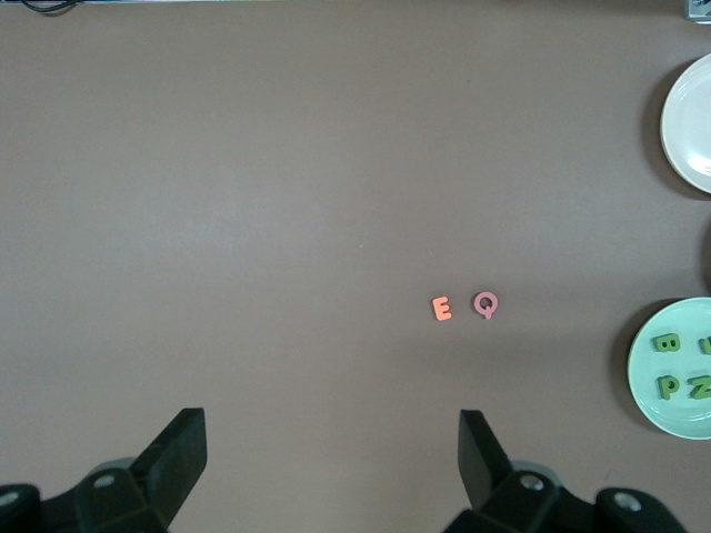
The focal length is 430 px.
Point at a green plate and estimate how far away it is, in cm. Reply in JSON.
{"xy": [670, 361], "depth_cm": 61.2}
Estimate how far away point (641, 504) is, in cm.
9.3
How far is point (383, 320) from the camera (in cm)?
62.0
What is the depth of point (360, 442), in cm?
62.9
